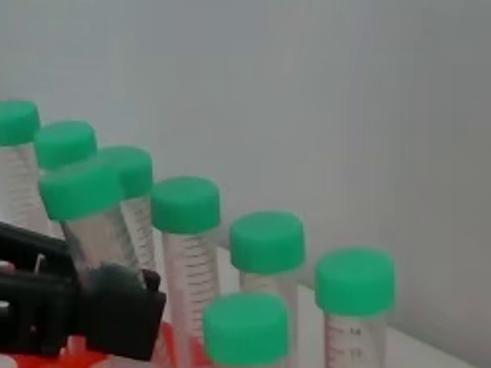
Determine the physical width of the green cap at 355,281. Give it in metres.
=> I'd put it at 0.020 m.
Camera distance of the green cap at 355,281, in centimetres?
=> The depth is 29.5 cm.
